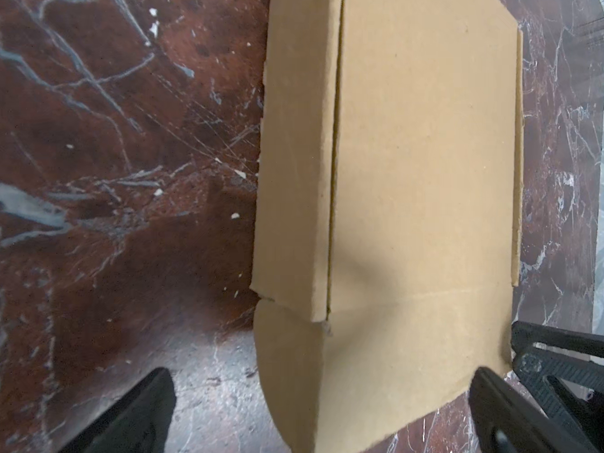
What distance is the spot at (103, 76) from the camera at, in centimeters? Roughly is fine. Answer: 11 cm.
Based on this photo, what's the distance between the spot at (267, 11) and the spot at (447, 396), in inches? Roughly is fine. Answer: 8 in.
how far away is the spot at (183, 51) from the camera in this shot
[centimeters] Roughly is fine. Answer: 12 cm.
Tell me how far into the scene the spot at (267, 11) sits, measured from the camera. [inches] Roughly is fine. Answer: 5 in.
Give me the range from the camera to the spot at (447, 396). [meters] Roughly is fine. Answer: 0.15 m.
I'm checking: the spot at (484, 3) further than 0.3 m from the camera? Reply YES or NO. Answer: NO.
